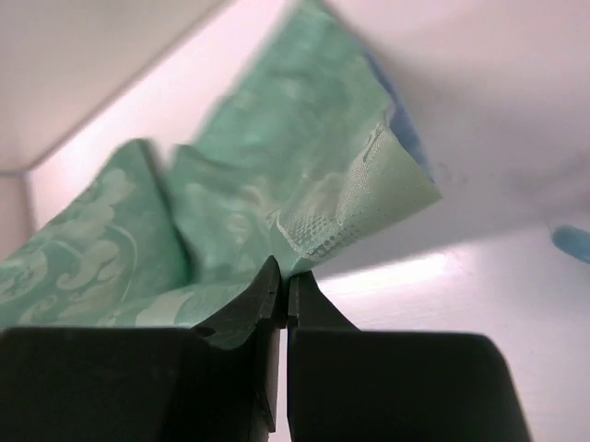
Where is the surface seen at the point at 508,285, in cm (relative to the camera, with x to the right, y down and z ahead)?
(15.6, 5.1, 27.3)

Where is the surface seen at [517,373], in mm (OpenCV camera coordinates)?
(163, 118, 272)

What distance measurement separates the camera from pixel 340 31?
1.106 ft

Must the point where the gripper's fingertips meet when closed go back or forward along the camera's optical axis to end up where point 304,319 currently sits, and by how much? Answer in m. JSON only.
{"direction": "back", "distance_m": 0.067}

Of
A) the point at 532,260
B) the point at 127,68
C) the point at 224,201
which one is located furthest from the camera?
the point at 127,68

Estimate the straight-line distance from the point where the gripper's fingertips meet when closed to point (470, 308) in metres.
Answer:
0.204

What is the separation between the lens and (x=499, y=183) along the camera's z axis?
27.6cm

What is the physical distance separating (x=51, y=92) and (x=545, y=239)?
64.5 cm

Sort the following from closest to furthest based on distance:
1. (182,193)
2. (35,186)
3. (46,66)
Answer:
1. (182,193)
2. (46,66)
3. (35,186)

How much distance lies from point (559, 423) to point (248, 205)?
316 mm

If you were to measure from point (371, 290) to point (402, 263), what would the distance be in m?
0.040

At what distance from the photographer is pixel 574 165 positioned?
25.2 centimetres

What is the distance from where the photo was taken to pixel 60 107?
57.4 cm

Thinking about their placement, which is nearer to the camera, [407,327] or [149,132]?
[407,327]

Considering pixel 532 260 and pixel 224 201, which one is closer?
pixel 532 260

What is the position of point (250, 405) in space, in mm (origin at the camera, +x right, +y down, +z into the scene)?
(-9, 33, 63)

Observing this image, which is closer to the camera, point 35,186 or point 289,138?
point 289,138

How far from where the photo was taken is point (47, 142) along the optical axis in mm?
665

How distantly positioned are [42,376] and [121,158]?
1.779ft

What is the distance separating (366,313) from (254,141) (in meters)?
0.209

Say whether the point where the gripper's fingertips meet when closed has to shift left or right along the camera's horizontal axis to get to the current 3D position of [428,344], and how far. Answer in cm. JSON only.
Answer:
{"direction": "right", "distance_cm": 1.7}

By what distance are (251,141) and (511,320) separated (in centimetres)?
29.1

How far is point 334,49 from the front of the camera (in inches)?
13.43

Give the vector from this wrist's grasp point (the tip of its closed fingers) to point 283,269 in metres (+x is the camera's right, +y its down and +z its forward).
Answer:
(-0.001, -0.001, -0.023)

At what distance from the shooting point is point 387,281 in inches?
12.72

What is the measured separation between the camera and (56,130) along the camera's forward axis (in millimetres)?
636

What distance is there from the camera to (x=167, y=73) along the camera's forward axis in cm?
48.2
